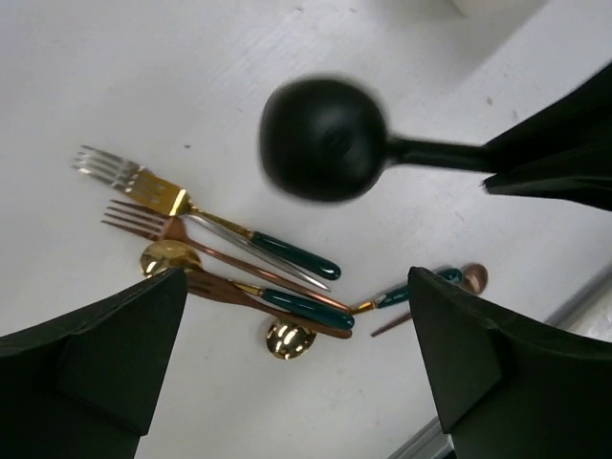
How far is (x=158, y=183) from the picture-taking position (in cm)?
28.3

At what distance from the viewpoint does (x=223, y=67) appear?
282mm

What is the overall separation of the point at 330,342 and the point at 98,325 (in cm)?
27.2

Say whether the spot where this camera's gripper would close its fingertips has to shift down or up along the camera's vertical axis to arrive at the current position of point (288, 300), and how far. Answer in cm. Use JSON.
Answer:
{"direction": "down", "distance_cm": 3.9}

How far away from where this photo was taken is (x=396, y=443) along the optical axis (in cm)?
37.4

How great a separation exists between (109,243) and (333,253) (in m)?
0.183

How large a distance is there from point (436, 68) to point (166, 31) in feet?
0.691

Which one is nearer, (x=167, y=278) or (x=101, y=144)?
(x=167, y=278)

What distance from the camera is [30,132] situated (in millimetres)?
276

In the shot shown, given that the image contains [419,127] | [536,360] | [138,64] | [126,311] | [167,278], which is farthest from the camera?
[419,127]

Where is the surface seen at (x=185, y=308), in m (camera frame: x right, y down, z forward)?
(-0.105, 0.063, 0.318)

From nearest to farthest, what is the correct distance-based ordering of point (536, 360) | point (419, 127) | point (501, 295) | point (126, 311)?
point (536, 360) < point (126, 311) < point (419, 127) < point (501, 295)

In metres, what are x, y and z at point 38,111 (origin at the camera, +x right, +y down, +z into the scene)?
(-0.200, -0.091, 0.273)

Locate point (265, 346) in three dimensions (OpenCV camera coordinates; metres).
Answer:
(-0.039, 0.100, 0.334)

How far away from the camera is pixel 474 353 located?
91 millimetres

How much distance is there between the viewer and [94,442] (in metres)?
0.089

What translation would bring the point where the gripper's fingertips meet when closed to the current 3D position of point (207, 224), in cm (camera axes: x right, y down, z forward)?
(-7.6, -2.5, 15.6)

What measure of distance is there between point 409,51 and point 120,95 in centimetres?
22.6

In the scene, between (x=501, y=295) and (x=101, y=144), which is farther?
(x=501, y=295)

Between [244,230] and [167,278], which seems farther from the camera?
[244,230]

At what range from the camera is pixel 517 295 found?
35.6 cm

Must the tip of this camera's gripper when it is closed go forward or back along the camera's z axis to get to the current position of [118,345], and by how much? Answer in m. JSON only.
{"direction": "back", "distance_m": 0.050}

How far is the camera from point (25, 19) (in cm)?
26.1

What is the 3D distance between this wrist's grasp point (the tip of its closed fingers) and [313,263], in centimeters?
16.5

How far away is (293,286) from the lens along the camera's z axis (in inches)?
12.67

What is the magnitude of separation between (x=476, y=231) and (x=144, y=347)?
30.2 cm

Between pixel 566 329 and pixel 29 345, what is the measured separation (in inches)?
17.17
